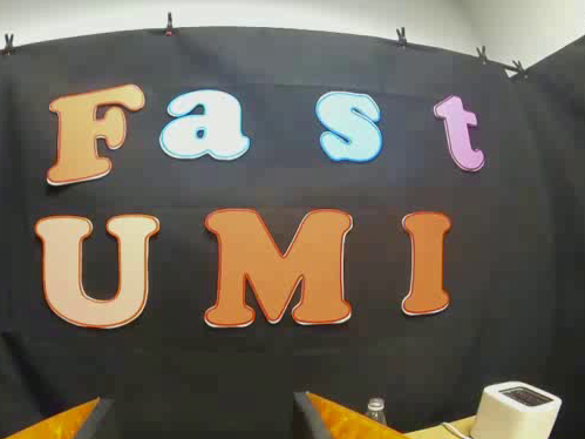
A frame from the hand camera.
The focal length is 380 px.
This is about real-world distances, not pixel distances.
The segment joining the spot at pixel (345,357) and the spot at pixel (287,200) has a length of nineteen inches.
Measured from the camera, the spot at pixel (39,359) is twenty-nine inches away.
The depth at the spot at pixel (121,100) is thirty-six inches.
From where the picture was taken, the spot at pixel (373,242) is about thirty-nine inches away.
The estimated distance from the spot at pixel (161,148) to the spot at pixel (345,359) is thirty-one inches.
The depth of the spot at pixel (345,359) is thirty-six inches.
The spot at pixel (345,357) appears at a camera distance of thirty-six inches.
